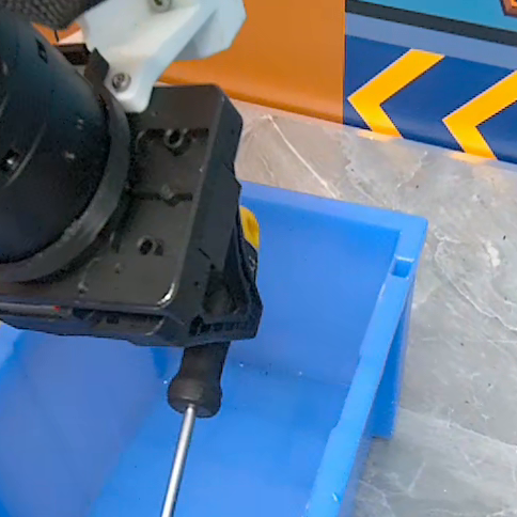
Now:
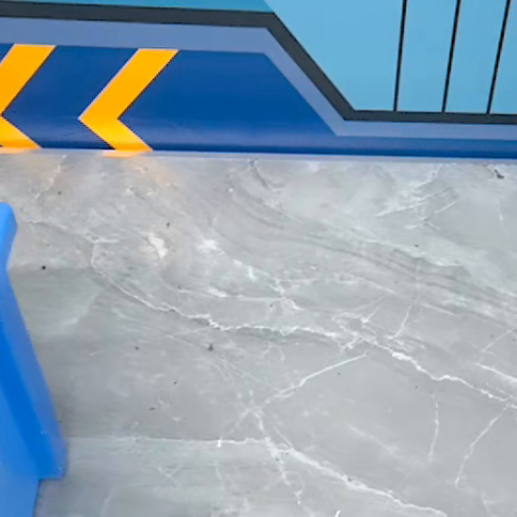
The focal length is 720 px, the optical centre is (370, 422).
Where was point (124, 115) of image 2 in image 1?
[482, 125]
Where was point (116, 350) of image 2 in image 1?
[445, 342]
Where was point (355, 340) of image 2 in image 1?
out of view
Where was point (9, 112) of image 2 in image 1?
[386, 103]
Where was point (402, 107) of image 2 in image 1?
out of view
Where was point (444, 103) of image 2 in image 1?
out of view
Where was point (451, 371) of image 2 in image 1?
out of view
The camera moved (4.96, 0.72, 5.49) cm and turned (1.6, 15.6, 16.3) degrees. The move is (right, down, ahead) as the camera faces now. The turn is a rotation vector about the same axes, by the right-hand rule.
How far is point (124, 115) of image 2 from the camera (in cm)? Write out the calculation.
Match in image 1: (482, 125)
Lens distortion: small, but non-square pixels can throw off triangulation
Estimated depth ≈ 53.1 cm
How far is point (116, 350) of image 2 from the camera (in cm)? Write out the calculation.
Match in image 1: (445, 342)
Lens distortion: small
Without the rotation = (445, 342) rotated by (-1.6, -15.6, -16.3) degrees = (227, 371)
Parallax in x = 227 - 116 = 111 px
Pixels from centre = 227 - 370 = -143 px
Depth = (focal length × move right - pixels from centre × move ahead) / parallax = (720 × 4.96 - (-143) × 5.49) / 111 = (3571.2 - (-785.07)) / 111 = 4356.27 / 111 = 39.2 cm
